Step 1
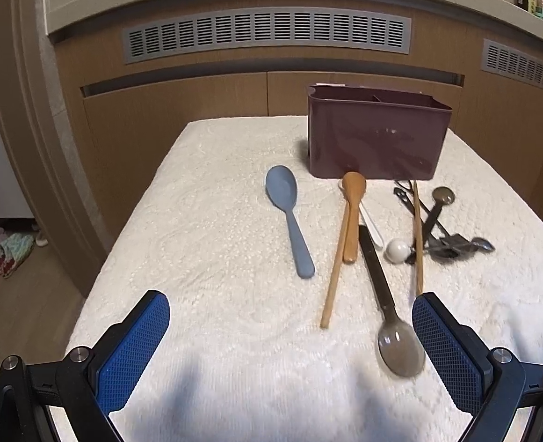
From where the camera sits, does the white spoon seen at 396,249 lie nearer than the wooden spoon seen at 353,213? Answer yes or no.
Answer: Yes
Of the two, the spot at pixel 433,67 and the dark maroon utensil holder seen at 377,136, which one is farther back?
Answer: spot at pixel 433,67
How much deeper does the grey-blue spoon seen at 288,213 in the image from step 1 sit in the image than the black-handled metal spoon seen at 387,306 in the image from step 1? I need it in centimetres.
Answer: 9.9
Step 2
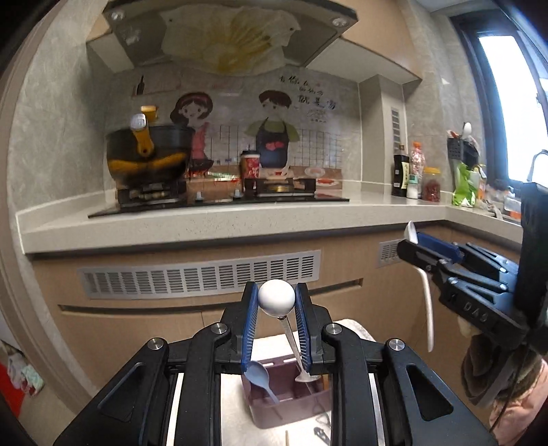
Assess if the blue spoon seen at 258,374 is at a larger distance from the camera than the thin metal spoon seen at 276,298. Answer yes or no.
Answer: Yes
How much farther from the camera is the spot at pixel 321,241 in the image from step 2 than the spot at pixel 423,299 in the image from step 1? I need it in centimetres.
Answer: 38.6
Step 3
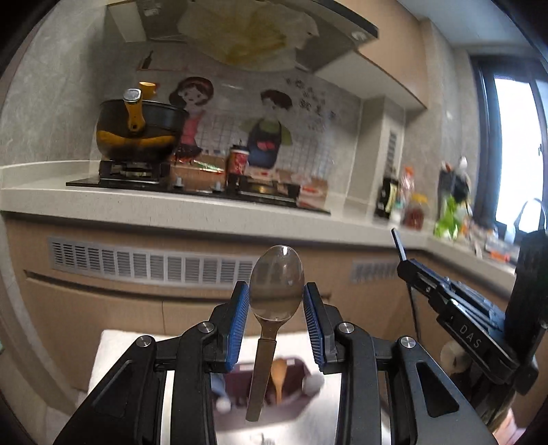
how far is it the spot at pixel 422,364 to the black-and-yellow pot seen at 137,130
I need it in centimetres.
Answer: 58.4
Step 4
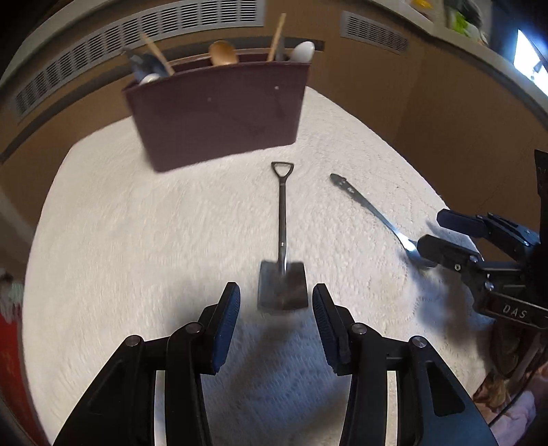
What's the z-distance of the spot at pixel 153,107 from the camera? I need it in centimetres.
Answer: 13.7
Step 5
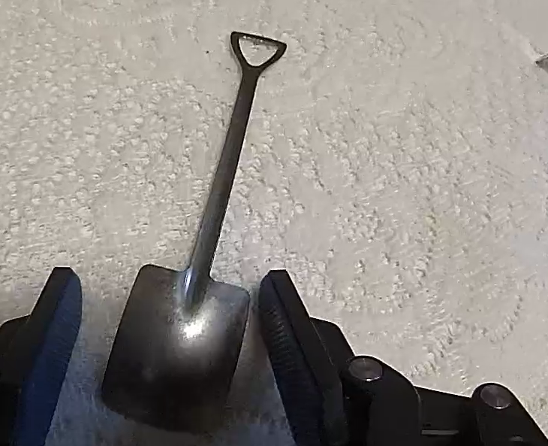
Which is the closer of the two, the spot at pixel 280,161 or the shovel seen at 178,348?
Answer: shovel seen at 178,348
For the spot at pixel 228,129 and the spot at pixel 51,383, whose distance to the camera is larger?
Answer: spot at pixel 228,129
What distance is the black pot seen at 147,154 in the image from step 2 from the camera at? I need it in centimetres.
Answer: 43.4
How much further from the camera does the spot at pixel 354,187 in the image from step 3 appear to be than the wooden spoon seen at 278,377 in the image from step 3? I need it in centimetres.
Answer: 82.0
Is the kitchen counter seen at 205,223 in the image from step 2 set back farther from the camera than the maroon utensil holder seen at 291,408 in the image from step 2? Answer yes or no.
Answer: Yes
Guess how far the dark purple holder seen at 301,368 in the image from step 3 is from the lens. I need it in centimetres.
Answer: 31.4
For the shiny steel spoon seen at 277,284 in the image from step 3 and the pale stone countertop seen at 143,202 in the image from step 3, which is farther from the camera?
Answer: pale stone countertop
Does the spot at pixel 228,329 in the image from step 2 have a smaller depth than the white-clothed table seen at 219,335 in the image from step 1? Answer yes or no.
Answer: Yes
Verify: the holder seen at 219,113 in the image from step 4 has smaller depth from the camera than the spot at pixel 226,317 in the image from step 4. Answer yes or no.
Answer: No
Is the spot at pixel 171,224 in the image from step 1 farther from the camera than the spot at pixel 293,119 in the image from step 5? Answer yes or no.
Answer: Yes
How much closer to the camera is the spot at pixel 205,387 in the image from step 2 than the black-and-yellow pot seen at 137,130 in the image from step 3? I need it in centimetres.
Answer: 33.4
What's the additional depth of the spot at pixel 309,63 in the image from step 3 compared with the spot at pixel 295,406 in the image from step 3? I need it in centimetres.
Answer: 53.7
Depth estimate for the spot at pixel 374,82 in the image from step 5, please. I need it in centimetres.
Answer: 18.6
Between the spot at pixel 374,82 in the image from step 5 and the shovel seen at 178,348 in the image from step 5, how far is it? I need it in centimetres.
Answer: 13.3
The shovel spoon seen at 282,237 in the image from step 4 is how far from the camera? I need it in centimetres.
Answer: 16.8
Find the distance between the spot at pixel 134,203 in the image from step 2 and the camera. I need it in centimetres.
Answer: 53.3
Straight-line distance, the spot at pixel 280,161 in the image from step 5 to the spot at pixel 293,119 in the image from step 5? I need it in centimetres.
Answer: 2.0
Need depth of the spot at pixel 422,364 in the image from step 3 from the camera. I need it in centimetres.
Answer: 5.2
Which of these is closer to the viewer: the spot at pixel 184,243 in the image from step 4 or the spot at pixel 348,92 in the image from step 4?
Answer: spot at pixel 184,243 in the image from step 4
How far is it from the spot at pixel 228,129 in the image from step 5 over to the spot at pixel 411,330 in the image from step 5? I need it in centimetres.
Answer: 9.2
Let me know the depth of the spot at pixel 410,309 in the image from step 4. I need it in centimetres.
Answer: 13.5
